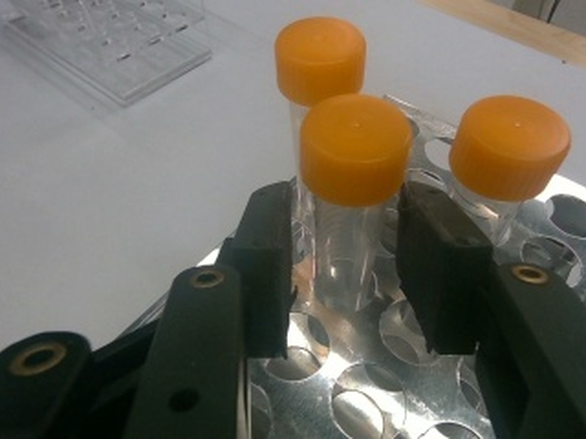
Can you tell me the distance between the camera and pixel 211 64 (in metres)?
0.305

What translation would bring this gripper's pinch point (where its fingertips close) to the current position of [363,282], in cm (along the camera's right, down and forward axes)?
(0.3, 1.0, -1.0)

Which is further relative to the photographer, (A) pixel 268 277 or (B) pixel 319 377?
(B) pixel 319 377

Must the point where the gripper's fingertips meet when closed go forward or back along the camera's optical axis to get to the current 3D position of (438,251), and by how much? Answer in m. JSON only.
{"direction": "back", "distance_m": 0.036}

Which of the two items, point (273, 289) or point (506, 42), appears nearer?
point (273, 289)

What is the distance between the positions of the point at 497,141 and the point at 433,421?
68mm

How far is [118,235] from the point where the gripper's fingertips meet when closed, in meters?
0.148

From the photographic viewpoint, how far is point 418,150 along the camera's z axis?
14.9 cm

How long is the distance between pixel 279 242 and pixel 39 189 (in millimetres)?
208

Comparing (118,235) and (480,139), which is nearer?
(480,139)

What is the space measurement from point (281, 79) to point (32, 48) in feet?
1.017

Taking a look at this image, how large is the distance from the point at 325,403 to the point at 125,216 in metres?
0.164

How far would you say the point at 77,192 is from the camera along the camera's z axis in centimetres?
23.0

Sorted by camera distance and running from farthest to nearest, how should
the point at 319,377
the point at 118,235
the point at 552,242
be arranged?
the point at 118,235 → the point at 552,242 → the point at 319,377

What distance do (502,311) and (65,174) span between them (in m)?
0.245

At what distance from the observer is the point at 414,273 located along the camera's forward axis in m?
0.088

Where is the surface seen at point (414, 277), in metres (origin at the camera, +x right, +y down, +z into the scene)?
(0.028, 0.013, 0.088)

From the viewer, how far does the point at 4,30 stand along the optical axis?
32.6cm

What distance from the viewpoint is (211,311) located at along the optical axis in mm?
65

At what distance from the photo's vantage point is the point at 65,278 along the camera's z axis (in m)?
0.199

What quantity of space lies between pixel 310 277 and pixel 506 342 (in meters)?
0.051

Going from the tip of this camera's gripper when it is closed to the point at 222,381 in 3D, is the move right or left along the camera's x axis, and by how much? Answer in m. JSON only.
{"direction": "left", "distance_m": 0.025}

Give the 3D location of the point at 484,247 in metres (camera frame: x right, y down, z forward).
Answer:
(0.036, 0.005, 0.072)

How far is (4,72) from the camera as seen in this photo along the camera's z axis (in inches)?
11.61

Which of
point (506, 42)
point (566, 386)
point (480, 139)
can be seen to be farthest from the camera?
point (506, 42)

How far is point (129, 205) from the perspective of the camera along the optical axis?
0.225 metres

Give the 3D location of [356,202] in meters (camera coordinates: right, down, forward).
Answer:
(0.012, -0.003, 0.073)
